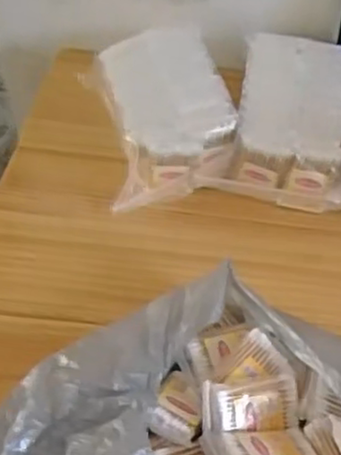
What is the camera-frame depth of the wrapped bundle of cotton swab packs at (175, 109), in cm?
77.7
